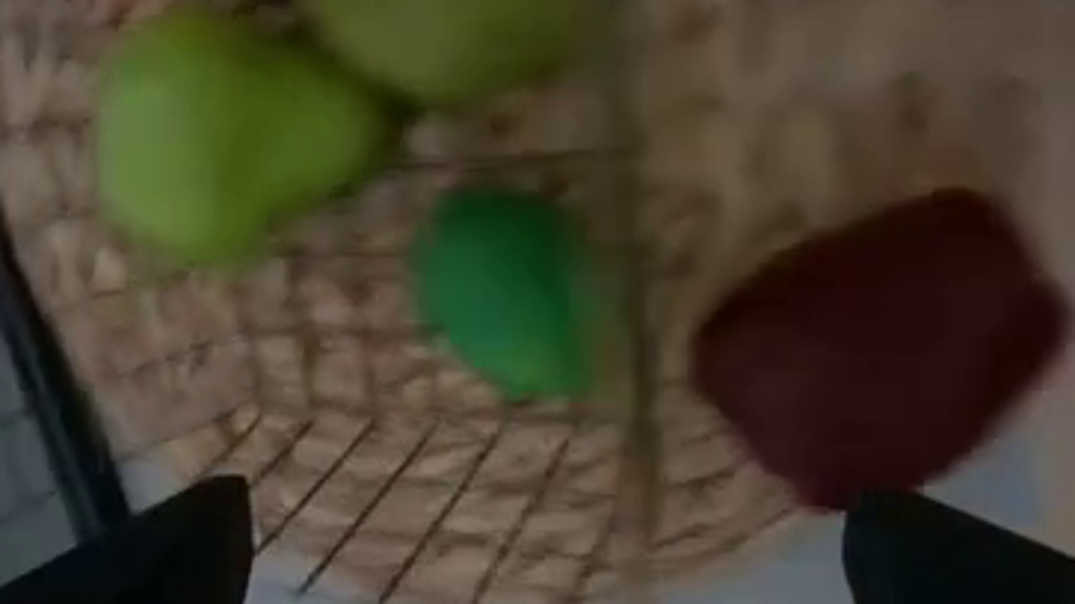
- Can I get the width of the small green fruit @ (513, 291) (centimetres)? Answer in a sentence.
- I'd put it at 5.0cm.
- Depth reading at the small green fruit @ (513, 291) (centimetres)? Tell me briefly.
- Estimated at 26.1cm.
